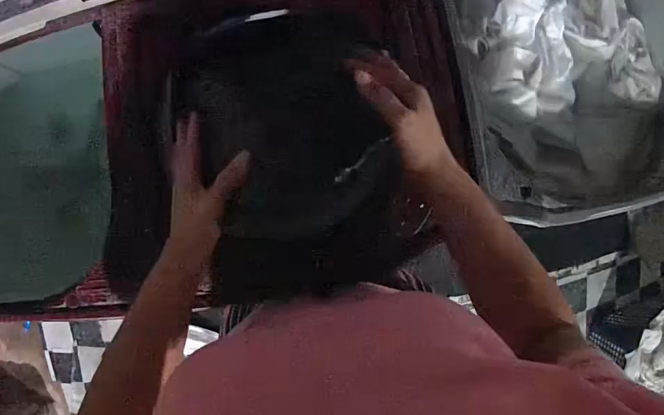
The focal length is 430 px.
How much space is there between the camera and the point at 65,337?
1.28 m

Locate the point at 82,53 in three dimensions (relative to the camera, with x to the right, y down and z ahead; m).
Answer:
(-0.509, -0.309, 0.727)

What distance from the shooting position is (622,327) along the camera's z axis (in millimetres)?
1396

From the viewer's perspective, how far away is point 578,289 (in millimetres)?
1488

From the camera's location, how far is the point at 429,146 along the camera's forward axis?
389mm

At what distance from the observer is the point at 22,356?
1247 mm

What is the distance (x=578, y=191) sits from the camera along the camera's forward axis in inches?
23.95

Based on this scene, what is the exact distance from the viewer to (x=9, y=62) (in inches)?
25.82

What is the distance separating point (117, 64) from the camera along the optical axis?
45.4 centimetres

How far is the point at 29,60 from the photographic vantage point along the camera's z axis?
0.68m

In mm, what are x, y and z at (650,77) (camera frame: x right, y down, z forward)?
(633, -229, 635)
